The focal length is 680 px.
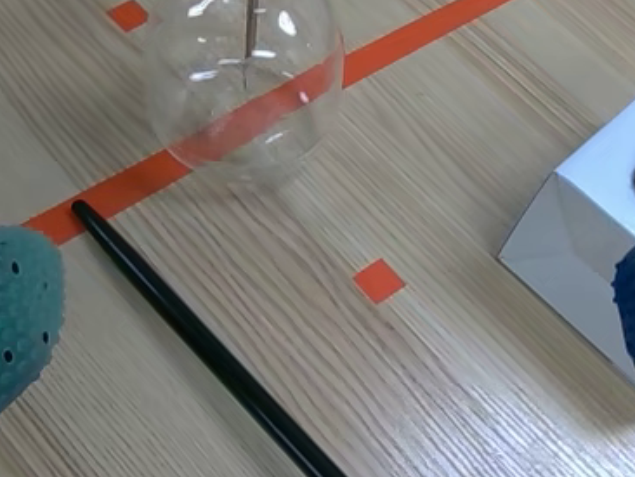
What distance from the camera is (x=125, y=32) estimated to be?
39.9 cm

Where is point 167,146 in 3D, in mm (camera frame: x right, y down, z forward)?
(-71, -44, 336)

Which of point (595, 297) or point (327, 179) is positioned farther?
point (327, 179)

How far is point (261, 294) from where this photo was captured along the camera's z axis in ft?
1.069

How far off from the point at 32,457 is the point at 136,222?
0.370 ft

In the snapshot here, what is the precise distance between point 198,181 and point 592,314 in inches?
8.13

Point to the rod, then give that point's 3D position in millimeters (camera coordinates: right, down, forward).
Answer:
(252, 403), at (-26, 69, 288)

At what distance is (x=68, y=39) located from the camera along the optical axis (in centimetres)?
39.2

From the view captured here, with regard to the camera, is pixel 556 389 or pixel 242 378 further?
pixel 556 389

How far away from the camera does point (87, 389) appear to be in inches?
11.63

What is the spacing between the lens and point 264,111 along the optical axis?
1.002 ft

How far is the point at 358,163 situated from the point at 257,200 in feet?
0.195

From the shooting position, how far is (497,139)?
1.282 feet

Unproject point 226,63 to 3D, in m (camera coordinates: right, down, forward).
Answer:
(-0.037, -0.073, 0.290)

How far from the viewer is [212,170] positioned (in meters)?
0.335

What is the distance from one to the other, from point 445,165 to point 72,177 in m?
0.193

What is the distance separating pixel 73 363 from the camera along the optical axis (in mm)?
300

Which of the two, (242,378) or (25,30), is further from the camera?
(25,30)
